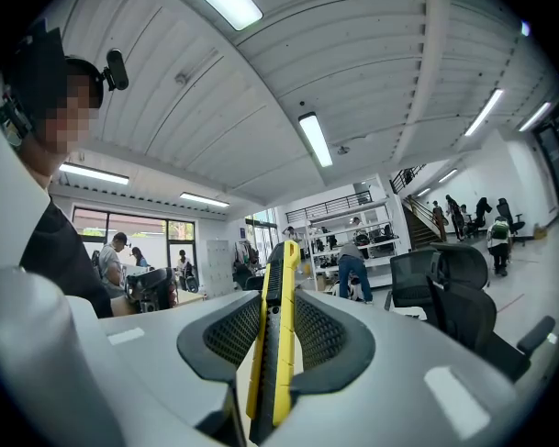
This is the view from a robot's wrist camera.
**Pixel (x=297, y=114) and pixel (x=219, y=293): which of them is farther from the lens?**
pixel (x=219, y=293)

**Pixel (x=317, y=255) and pixel (x=280, y=141): which of them is farther from the lens?**
pixel (x=317, y=255)

**Pixel (x=346, y=288) and pixel (x=220, y=187): which of them is farther from the lens?**
pixel (x=220, y=187)

**Pixel (x=346, y=288) from pixel (x=297, y=114), distance? Use centimetres. Number only.**
276

**In this image, is pixel (x=177, y=188) over 400 cm away from the camera?**
No.

